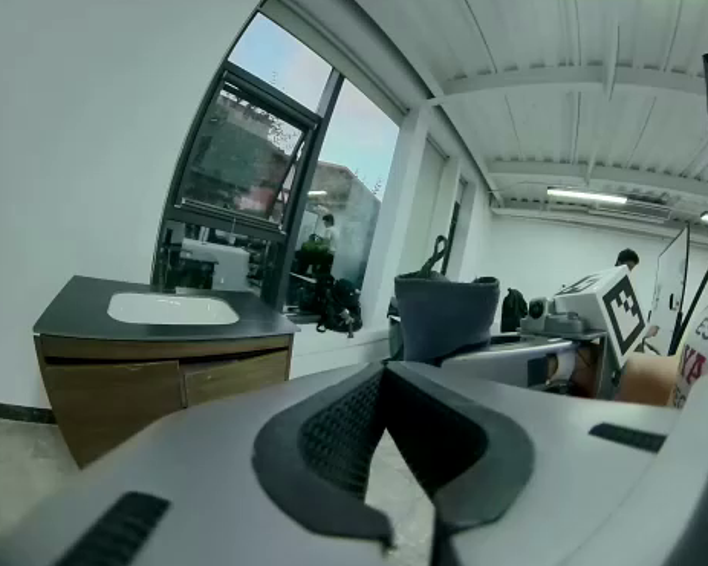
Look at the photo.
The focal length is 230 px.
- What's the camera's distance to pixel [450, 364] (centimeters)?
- Roughly 15 cm from the viewpoint.
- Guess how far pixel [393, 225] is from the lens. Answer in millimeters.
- Depth: 2045 mm.
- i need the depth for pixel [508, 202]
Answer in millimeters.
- It's 3617 mm away.
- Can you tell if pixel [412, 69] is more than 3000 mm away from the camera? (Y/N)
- N
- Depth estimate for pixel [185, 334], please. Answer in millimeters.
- 608 mm from the camera.
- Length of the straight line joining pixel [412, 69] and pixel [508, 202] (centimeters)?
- 322 cm or so.
